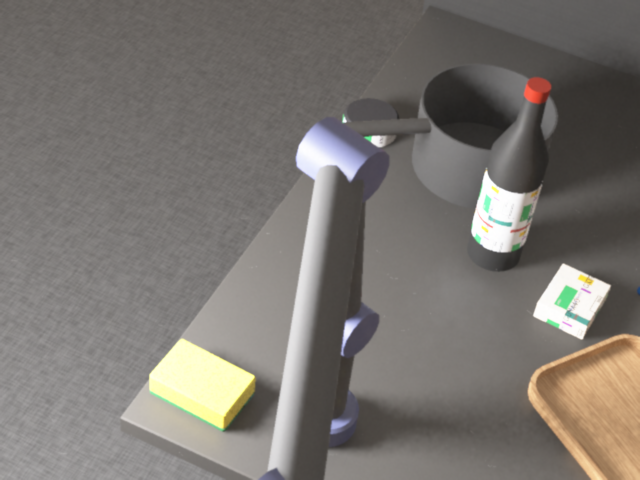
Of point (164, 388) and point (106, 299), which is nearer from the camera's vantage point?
point (164, 388)

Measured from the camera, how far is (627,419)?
5.213 ft

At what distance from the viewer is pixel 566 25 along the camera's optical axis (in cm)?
210.1

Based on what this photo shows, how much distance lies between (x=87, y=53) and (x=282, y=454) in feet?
7.67

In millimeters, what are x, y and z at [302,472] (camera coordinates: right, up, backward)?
(-14, -187, -1014)

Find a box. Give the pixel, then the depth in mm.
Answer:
[572,301], 1689 mm

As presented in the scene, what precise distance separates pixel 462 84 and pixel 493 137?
0.10 m

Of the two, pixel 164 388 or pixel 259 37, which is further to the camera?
pixel 259 37

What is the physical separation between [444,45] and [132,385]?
3.018ft

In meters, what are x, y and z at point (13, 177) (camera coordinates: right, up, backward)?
(-0.697, 0.142, -2.861)

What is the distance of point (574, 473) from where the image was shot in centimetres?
152.8

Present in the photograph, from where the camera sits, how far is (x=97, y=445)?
2376 millimetres

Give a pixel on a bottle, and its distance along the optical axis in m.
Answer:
(511, 185), 1.639 m

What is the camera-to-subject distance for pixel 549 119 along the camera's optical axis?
73.13 inches

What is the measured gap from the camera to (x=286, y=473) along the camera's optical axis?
1014 millimetres

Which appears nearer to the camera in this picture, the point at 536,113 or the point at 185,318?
the point at 536,113

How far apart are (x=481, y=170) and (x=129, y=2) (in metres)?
1.83

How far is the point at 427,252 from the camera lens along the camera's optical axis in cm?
176.8

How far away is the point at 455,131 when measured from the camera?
1.95 m
